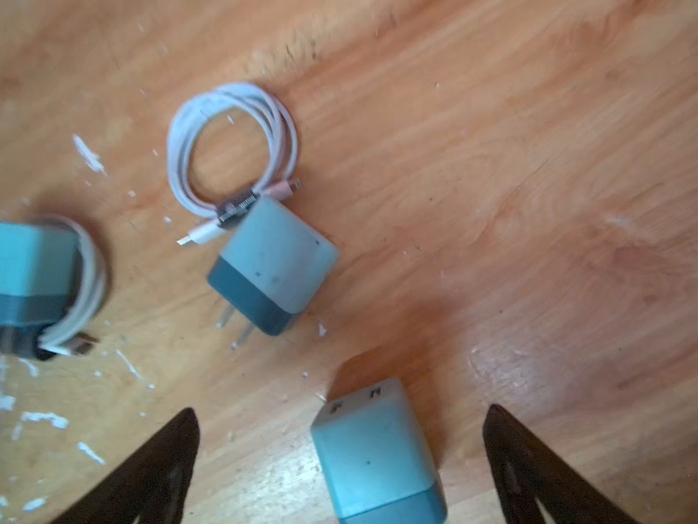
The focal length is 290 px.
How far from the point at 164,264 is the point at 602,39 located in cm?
23.5

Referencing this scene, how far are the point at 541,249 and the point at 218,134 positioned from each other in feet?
0.55

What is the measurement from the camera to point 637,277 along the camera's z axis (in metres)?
0.12

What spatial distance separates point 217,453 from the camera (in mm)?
150

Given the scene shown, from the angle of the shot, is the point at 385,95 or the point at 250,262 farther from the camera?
the point at 385,95

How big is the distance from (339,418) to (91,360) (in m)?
0.15

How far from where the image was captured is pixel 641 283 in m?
0.12

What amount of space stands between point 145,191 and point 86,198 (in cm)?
4.0

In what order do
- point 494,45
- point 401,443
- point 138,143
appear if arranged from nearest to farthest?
point 401,443 < point 494,45 < point 138,143

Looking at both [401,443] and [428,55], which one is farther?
[428,55]

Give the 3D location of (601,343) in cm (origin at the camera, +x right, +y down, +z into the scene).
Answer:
(10.6, 3.2, 12.6)

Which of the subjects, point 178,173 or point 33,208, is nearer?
point 178,173

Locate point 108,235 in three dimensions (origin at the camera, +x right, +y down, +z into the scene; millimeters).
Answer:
(-138, -14, 164)

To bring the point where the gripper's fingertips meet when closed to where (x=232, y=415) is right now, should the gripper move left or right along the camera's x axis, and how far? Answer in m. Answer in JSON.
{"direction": "left", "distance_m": 0.058}

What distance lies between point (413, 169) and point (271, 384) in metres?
0.12

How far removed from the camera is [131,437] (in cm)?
15.8

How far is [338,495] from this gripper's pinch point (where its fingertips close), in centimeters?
4.0

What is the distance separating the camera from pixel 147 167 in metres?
0.16

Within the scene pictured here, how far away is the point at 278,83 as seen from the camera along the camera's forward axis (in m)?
0.15

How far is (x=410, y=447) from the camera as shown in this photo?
0.367 ft

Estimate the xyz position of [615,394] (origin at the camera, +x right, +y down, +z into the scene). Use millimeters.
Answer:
(111, 51, 125)

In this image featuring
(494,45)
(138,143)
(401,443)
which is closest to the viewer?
(401,443)

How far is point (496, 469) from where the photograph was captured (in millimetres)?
93

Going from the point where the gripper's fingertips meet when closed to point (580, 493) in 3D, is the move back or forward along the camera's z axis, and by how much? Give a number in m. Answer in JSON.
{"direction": "back", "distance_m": 0.032}

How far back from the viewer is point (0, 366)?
173mm

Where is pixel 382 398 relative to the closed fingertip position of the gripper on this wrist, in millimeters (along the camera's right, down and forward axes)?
(15, 2, 21)

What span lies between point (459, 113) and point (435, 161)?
0.078 ft
